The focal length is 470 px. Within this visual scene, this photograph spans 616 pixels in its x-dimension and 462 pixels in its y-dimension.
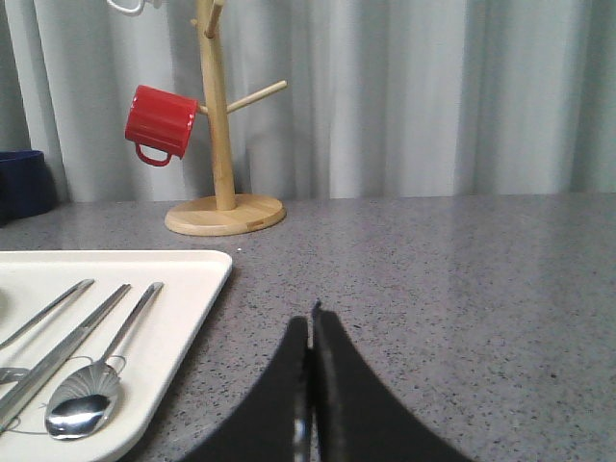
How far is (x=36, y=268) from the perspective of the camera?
462 millimetres

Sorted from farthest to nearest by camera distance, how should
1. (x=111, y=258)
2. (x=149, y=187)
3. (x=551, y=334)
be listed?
(x=149, y=187) → (x=111, y=258) → (x=551, y=334)

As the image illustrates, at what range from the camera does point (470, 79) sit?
2.040 feet

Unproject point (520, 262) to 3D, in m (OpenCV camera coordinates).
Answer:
(0.200, 0.039, 0.443)

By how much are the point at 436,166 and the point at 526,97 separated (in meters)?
0.141

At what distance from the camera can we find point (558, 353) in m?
0.304

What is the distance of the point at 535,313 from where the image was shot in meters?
0.353

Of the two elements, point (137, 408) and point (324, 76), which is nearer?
point (137, 408)

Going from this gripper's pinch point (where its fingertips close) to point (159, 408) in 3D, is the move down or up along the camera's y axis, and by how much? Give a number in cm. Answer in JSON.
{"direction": "down", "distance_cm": 7.4}

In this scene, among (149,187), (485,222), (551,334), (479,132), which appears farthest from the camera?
(149,187)

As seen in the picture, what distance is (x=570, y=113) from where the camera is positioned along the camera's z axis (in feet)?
2.048

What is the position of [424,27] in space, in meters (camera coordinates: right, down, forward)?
(0.153, -0.245, 0.607)

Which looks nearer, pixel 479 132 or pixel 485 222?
pixel 485 222

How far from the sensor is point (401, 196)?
0.672 meters

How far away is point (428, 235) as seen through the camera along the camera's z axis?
51.8cm

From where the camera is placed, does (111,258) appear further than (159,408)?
Yes

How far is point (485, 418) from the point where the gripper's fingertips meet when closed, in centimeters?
17.8

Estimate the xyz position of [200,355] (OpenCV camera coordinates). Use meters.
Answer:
(-0.069, 0.090, 0.315)

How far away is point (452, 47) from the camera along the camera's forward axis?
608mm

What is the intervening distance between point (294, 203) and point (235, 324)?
32.4cm

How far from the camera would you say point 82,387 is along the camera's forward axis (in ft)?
0.884

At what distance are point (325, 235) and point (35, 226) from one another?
36.1cm

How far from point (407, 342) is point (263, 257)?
7.62 inches

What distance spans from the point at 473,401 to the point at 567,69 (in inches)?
20.05

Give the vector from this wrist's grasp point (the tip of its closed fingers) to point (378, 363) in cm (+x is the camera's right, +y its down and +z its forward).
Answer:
(4.3, 5.8, 18.2)

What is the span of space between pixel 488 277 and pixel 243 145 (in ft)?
1.282

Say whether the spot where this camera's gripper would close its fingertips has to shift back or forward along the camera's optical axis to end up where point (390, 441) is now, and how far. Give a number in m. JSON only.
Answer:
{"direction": "back", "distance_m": 0.052}
